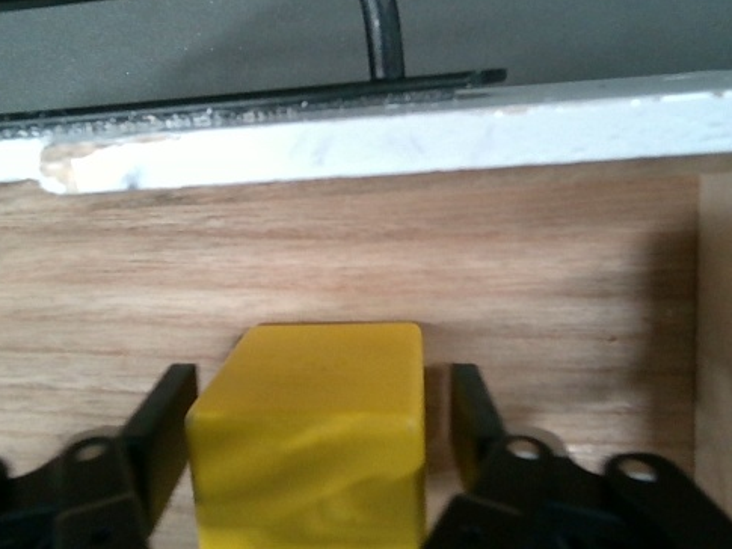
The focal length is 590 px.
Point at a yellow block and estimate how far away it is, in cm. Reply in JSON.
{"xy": [308, 430], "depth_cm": 11.9}
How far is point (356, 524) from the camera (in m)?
0.122
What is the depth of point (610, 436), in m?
0.160
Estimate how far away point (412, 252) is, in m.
0.154
